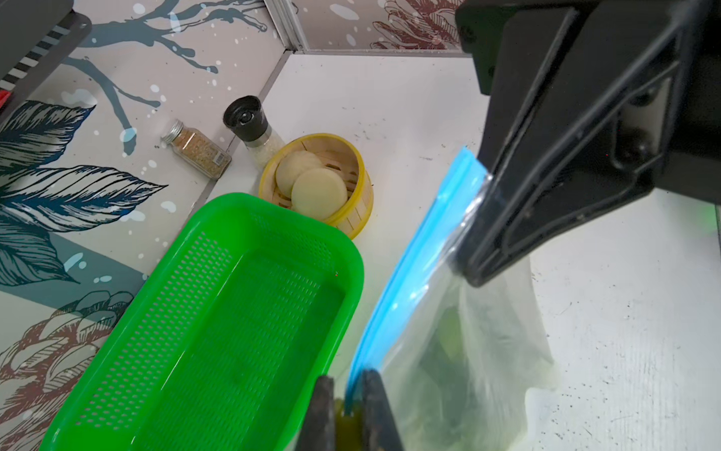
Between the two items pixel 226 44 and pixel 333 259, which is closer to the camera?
pixel 333 259

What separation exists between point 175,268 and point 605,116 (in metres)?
0.481

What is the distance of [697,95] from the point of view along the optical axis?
106mm

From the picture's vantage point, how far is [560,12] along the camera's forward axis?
0.332 feet

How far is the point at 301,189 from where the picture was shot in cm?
45.5

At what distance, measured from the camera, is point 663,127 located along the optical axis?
10.6cm

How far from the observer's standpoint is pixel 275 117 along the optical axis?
0.660 m

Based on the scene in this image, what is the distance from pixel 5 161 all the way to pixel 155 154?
0.196 m

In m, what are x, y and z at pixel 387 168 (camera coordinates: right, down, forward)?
(0.041, -0.088, 0.545)

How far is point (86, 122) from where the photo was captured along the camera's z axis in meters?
0.460

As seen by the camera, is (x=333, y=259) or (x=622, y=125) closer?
(x=622, y=125)

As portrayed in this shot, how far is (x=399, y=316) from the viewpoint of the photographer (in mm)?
102

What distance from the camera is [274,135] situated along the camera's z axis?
539mm

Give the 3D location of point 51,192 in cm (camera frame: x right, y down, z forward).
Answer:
(-42.5, -4.3, 43.8)

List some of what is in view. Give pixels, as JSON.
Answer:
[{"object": "bag", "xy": [475, 360]}]

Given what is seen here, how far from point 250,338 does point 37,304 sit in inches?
11.72

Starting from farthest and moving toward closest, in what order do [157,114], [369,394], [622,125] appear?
[157,114], [622,125], [369,394]

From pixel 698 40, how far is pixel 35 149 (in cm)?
60.9
